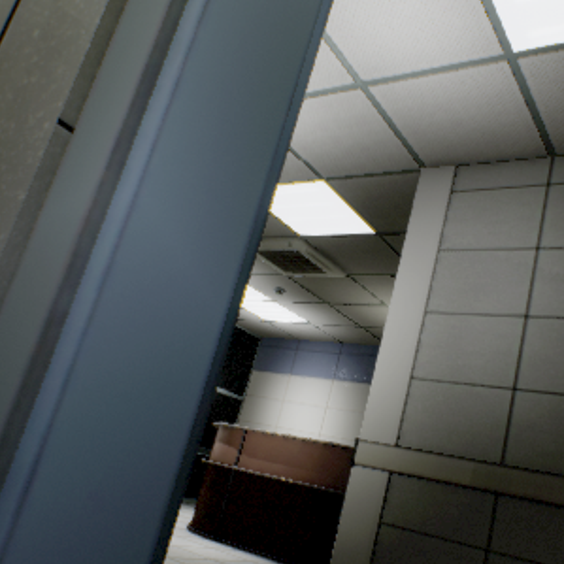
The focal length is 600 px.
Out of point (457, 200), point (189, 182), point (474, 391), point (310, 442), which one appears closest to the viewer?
point (189, 182)

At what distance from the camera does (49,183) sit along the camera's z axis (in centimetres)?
97

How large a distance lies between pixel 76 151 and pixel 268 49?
0.33 m

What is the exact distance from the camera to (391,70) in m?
3.79

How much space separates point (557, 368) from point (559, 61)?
5.79ft

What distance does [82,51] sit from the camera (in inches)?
40.6

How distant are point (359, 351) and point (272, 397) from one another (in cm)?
195

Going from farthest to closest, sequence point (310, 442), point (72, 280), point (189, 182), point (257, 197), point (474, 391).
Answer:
point (310, 442), point (474, 391), point (257, 197), point (189, 182), point (72, 280)

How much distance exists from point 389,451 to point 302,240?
331 cm

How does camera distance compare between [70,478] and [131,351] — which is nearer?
[70,478]

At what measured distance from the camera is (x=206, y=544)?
19.4ft

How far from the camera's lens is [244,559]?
544 cm

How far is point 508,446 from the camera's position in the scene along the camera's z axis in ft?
11.2

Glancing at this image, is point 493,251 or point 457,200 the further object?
point 457,200

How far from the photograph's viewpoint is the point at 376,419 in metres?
4.03

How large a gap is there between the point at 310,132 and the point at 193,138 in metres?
3.99

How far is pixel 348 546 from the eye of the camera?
378 cm

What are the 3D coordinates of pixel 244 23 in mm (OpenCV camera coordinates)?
(-46, -373, 937)

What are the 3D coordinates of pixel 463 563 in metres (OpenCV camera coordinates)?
(1.07, 1.66, 3.31)

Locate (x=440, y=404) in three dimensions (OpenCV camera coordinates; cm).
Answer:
(106, 81, 382)

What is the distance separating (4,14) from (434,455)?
320cm

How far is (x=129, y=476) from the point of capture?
30.7 inches
